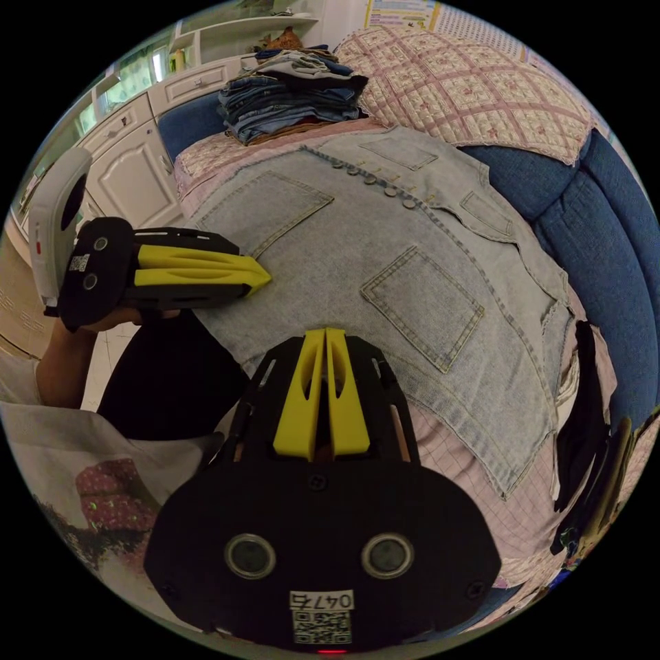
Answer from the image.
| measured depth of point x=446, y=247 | 44.3 cm. |
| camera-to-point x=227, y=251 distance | 34.4 cm. |
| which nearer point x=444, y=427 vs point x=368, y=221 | Point x=444, y=427. |
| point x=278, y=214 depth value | 44.9 cm. |
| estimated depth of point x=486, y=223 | 51.0 cm. |
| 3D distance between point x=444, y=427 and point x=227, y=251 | 55.9 cm. |
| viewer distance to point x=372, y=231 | 43.9 cm. |
